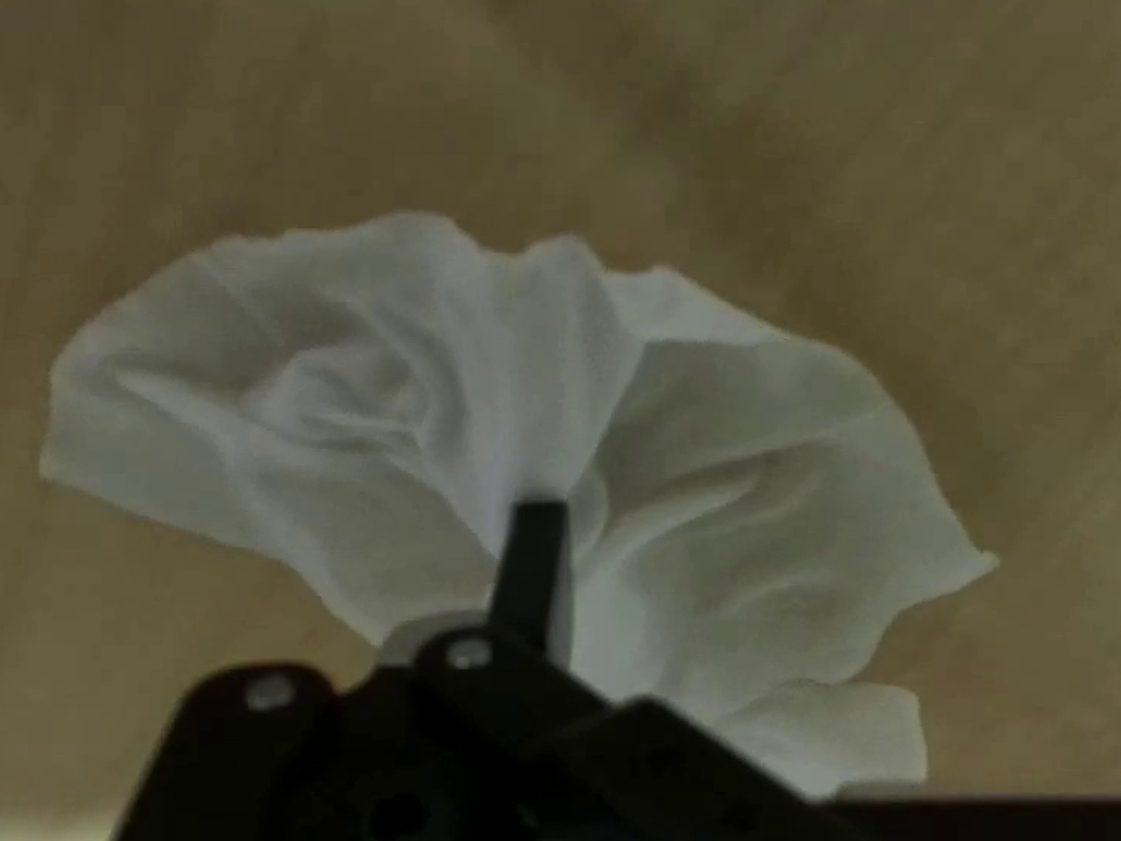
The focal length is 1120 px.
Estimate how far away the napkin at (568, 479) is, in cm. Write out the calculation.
Real size ≈ 13.8 cm
Edge pixels: (92, 321), (933, 600)
Size in pixels = √((933 − 92)² + (600 − 321)²) = 886 px
Depth = focal length × real size / size in pixels = 1120 × 13.8 / 886 = 17.4 cm
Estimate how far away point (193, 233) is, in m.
0.159
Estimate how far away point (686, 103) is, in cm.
14.4
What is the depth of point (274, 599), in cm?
20.0
